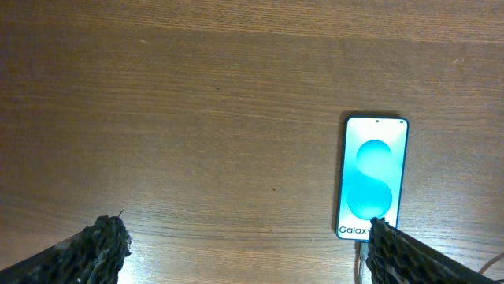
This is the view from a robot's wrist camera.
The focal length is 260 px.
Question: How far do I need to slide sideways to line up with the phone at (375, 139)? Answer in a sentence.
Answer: Relative to the jaws, the side-to-side position of the phone at (375, 139) is 5.9 inches to the right.

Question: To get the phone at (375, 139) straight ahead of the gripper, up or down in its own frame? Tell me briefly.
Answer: Move the gripper down.

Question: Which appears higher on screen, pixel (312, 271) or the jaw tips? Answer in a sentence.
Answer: In the picture, the jaw tips appear higher than pixel (312, 271).

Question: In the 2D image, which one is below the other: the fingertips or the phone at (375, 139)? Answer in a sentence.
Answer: The fingertips appear below the phone at (375, 139) in the 2D image.

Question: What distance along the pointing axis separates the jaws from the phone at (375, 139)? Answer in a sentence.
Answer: Measured along the approach axis, the fingertips are short of the phone at (375, 139) by 8.4 inches.

